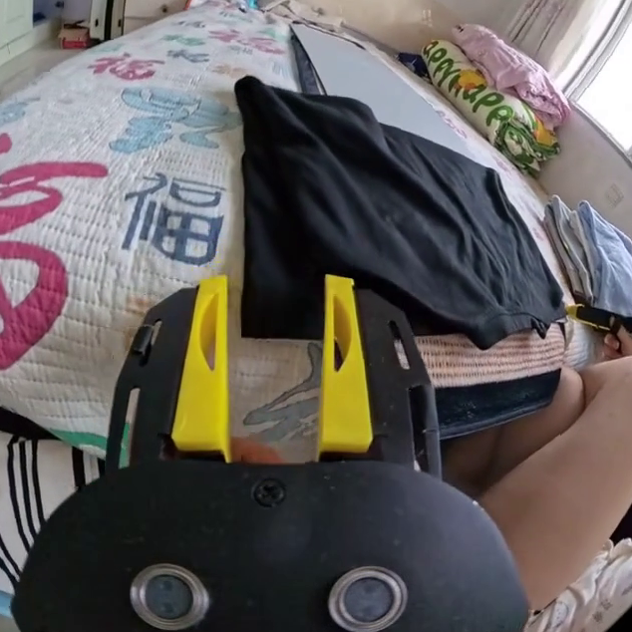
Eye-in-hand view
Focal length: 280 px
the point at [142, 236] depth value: 170 millimeters
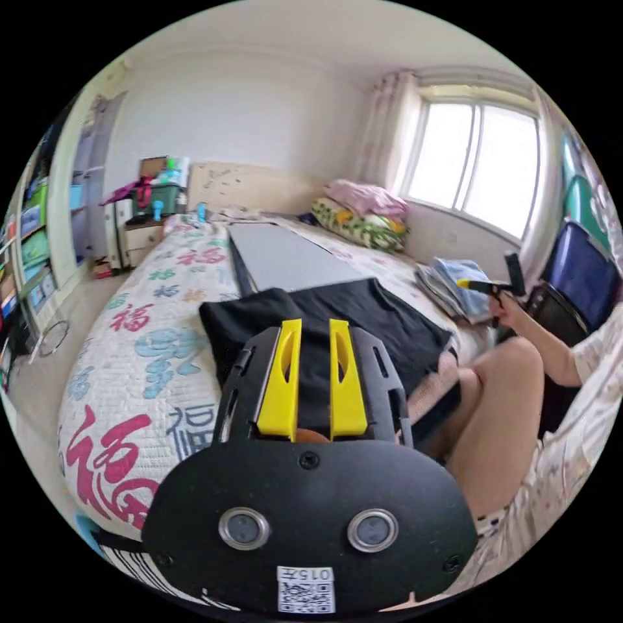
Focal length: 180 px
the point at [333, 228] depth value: 1700 millimeters
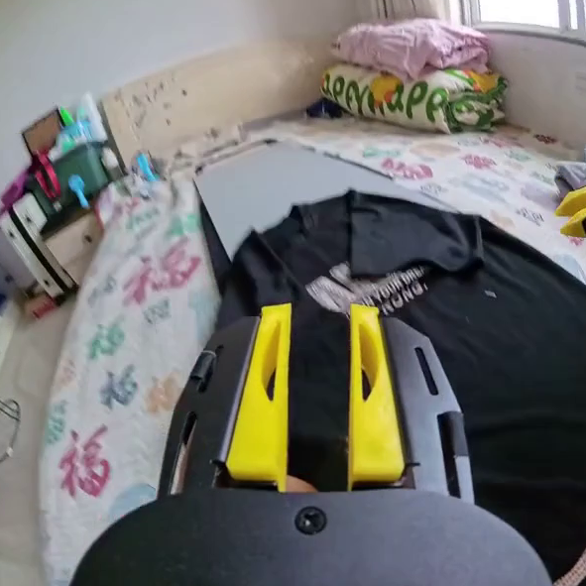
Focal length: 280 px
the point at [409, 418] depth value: 68 millimeters
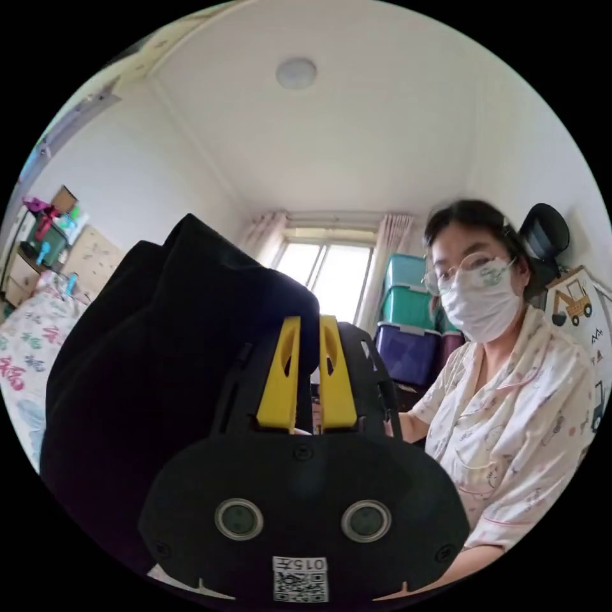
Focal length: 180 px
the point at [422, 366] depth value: 1019 millimeters
